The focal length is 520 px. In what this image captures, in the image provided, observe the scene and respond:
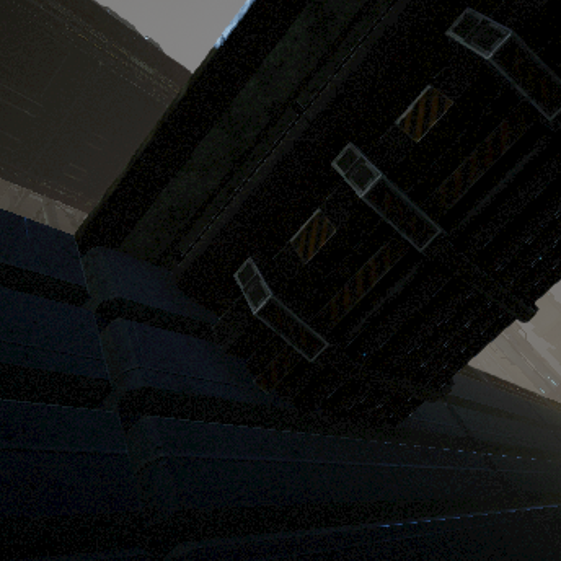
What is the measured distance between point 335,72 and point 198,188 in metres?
1.69

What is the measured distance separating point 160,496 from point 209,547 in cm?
42

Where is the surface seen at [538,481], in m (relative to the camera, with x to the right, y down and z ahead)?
(4.38, 3.40, 8.51)

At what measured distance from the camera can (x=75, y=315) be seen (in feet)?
12.8

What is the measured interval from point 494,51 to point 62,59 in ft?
44.6

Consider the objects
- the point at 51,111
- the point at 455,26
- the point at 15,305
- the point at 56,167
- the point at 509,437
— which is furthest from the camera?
the point at 56,167

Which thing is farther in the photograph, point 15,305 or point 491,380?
point 491,380

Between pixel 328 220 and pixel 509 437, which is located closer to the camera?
pixel 328 220

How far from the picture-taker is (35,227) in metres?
4.38

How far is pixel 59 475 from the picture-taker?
285 cm

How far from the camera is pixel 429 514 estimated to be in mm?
5528

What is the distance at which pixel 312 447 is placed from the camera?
15.3 feet

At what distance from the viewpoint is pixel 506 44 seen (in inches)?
140

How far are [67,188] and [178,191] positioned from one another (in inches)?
521

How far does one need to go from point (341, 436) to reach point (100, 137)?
44.2 ft

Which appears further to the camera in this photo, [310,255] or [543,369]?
[543,369]

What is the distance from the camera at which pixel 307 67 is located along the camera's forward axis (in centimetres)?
473

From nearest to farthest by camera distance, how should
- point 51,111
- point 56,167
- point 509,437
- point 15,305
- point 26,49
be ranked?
1. point 15,305
2. point 509,437
3. point 26,49
4. point 51,111
5. point 56,167

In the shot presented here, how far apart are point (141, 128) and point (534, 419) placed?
13.7 meters

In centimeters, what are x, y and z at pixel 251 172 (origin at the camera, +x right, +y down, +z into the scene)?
(-25, -103, 497)

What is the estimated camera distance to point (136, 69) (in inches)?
606

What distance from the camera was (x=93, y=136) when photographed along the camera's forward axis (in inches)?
629

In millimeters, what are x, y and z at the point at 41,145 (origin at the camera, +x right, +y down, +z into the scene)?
(-6793, -3875, 15602)
